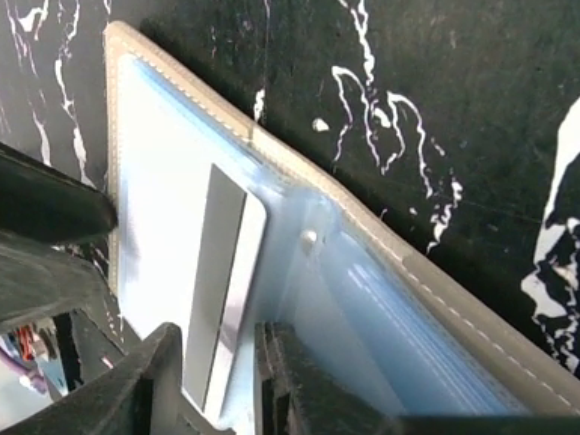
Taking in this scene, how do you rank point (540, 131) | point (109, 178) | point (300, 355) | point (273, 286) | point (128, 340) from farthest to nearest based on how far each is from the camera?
point (128, 340) > point (109, 178) > point (273, 286) > point (300, 355) > point (540, 131)

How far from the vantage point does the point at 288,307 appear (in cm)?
13.6

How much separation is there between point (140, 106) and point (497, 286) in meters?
0.097

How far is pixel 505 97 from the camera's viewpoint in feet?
0.297

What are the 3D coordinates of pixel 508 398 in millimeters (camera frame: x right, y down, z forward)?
(36, 30, 98)

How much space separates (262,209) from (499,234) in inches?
1.87

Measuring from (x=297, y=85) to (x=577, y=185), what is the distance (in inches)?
2.21

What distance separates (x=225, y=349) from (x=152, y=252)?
37 millimetres

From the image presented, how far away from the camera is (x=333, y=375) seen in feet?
0.419

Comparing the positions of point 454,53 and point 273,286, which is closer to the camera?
point 454,53

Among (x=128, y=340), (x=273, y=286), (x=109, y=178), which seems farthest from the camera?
(x=128, y=340)

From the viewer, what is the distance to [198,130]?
0.445 feet

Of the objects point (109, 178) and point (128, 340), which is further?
point (128, 340)

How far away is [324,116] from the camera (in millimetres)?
118

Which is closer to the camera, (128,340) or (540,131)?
(540,131)

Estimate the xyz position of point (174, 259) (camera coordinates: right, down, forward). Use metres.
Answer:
(-0.032, 0.012, 0.162)

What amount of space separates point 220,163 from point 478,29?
0.200 feet

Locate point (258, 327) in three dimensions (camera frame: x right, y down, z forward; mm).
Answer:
(-8, 26, 138)

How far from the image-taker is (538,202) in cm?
9.2

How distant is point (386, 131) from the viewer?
0.108 m

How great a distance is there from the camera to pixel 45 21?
195mm

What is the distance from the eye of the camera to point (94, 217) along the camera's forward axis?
0.183 metres

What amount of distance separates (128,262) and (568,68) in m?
0.141
